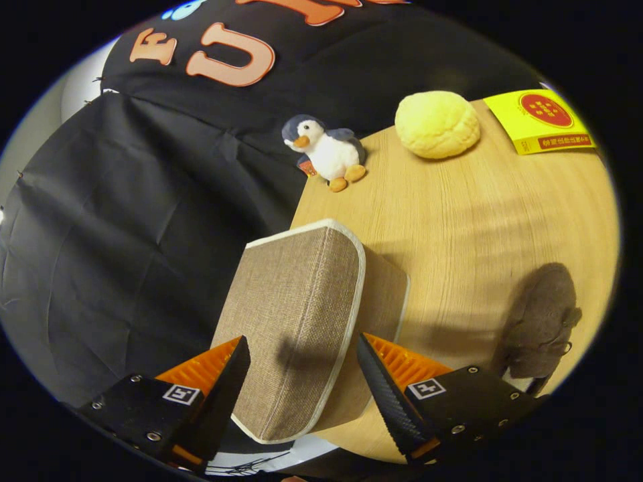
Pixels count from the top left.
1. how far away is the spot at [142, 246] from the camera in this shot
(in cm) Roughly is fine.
Depth: 64 cm.
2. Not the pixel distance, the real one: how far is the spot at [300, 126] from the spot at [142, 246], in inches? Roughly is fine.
Looks like 29 in.
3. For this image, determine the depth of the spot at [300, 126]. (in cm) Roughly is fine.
Close to 43 cm.
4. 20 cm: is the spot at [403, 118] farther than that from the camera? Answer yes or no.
Yes.
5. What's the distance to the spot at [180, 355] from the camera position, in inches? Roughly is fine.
Close to 25 in.
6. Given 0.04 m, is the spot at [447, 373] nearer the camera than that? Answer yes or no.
No.
